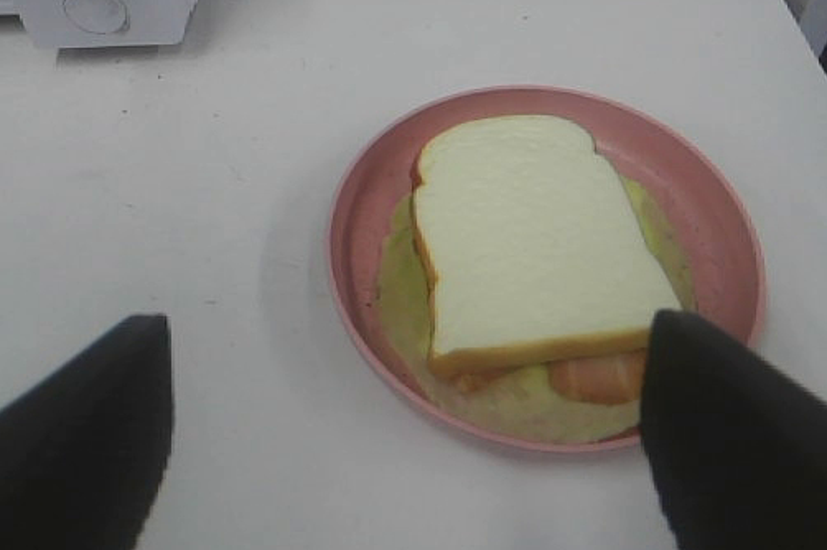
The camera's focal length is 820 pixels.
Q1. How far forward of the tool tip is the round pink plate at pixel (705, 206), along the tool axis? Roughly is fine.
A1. About 29 cm.

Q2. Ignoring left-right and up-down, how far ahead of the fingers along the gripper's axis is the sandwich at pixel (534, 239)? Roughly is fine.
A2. I'd say 23 cm.

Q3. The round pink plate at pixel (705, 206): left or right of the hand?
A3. Right, that's it.

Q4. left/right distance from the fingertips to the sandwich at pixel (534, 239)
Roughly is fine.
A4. Just about 6 cm right.

